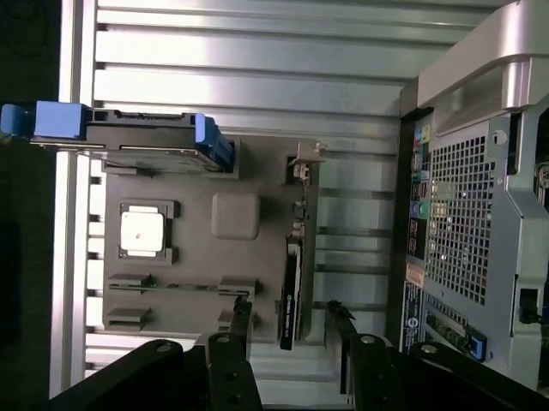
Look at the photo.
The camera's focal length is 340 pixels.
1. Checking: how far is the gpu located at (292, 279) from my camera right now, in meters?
About 0.275 meters.
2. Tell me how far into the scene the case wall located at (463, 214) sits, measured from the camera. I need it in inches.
About 9.7 inches.
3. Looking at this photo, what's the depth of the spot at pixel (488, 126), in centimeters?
About 21.7 centimeters.
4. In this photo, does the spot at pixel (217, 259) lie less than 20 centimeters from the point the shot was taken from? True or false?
False.
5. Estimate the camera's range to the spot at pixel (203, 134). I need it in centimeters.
About 18.7 centimeters.
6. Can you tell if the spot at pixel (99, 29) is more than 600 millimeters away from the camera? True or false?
False.
